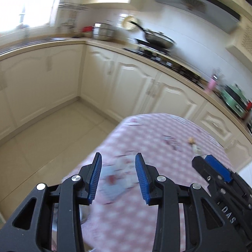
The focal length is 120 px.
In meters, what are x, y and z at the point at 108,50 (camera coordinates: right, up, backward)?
(-0.143, 0.680, -0.914)

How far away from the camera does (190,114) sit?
0.843m

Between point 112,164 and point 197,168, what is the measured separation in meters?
0.160

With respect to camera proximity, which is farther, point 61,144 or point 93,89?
point 93,89

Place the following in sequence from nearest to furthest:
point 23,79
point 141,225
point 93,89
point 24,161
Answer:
1. point 141,225
2. point 23,79
3. point 24,161
4. point 93,89

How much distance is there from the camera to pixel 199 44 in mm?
896

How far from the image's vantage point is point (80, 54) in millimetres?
1024

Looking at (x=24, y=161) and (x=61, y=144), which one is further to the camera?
(x=61, y=144)

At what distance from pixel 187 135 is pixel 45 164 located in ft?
3.309

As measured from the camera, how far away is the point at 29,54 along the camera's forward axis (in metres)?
0.553

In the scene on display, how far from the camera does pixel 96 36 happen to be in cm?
115.4

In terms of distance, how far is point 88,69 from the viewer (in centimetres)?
113.8

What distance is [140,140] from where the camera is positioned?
307 millimetres

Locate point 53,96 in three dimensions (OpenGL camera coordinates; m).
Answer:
(-0.750, 0.310, -1.064)

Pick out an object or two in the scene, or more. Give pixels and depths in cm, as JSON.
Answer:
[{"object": "pink checked tablecloth", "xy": [157, 135], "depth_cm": 34.0}]

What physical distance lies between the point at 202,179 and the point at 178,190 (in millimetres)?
299

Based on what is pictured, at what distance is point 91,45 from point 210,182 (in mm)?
1290

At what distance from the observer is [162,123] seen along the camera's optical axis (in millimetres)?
388
